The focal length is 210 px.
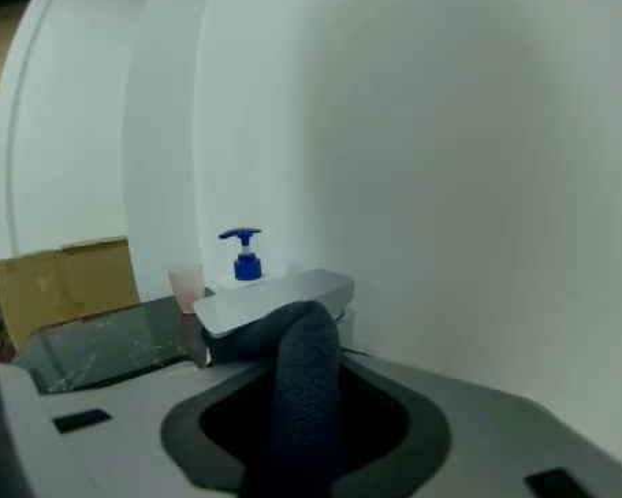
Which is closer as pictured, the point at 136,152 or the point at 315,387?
the point at 315,387

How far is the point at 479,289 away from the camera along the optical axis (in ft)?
0.392

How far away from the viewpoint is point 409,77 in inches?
4.89

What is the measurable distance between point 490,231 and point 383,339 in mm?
134

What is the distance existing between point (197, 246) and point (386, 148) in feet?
1.928

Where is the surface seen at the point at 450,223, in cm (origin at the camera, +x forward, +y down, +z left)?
(13.0, -1.8, -9.8)

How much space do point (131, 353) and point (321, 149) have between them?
1.399 feet

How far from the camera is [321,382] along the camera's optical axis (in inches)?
2.83

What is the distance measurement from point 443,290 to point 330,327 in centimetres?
10.2

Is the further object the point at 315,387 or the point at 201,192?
the point at 201,192

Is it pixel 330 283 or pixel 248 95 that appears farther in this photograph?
pixel 248 95

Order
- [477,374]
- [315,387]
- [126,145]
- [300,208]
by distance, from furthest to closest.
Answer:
[126,145] > [300,208] > [477,374] > [315,387]

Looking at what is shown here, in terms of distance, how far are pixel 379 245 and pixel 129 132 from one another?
66.3 cm

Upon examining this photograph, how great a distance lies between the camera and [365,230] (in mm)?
183

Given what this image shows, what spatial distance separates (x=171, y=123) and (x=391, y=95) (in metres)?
0.612

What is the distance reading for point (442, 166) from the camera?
126 mm

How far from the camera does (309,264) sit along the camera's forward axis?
247mm

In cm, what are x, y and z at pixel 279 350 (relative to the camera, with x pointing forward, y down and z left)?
(8.5, 4.5, 1.4)

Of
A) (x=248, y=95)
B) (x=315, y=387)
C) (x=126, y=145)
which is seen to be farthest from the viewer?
(x=126, y=145)

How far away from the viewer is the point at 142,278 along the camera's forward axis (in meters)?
0.476

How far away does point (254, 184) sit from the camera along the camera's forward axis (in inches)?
12.10

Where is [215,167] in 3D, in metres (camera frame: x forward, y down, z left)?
(0.415, -0.181, 0.211)

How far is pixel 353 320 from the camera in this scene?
149mm
